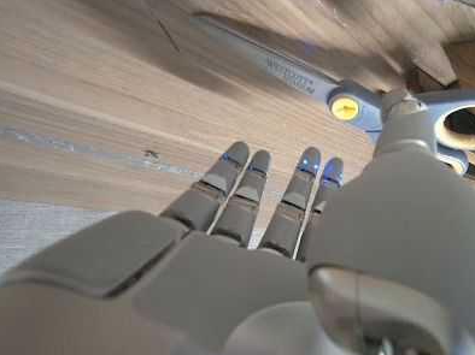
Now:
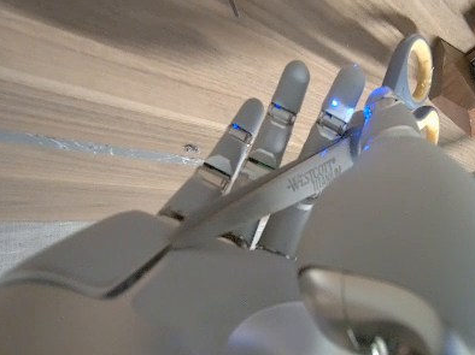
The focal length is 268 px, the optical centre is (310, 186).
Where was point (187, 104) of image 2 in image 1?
[142, 116]
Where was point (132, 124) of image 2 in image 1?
[89, 127]
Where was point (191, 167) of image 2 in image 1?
[156, 171]
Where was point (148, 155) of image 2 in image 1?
[110, 155]
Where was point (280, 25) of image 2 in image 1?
[222, 63]
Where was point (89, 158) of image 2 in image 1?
[51, 150]
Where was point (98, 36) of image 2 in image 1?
[45, 52]
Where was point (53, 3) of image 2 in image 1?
out of view
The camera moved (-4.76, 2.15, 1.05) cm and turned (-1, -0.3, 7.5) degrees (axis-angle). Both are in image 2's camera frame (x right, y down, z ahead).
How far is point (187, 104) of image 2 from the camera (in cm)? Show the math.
Same point in image 1: (142, 116)
Lens distortion: small, but non-square pixels can throw off triangulation
Depth by eye ~ 21.4 cm
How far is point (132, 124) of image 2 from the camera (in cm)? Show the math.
Same point in image 1: (89, 127)
Lens distortion: small, but non-square pixels can throw off triangulation
Depth by eye ~ 22.4 cm
